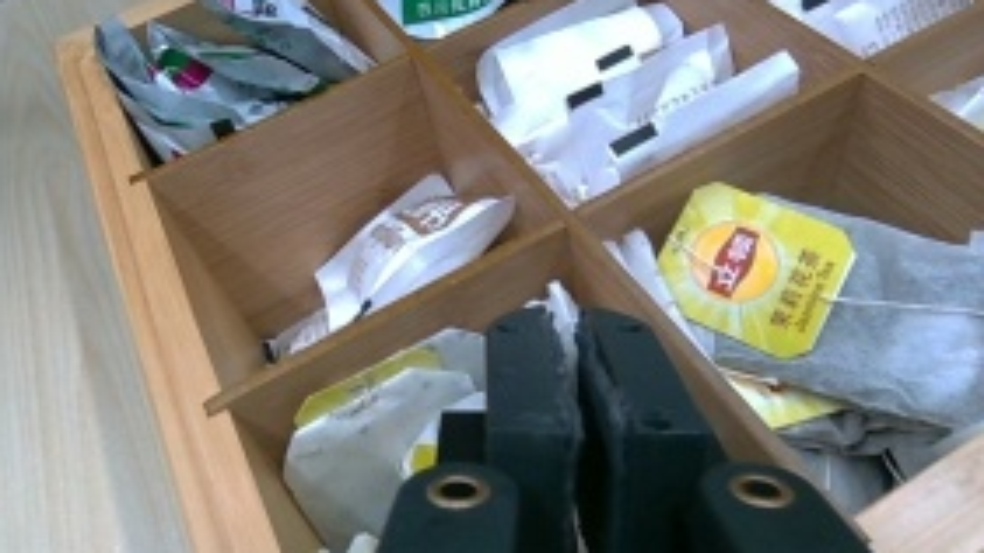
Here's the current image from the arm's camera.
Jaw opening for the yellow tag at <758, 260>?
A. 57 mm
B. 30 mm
B

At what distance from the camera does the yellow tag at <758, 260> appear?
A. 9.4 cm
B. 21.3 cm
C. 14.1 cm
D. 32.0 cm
C

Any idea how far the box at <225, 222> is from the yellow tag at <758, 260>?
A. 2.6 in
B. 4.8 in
B

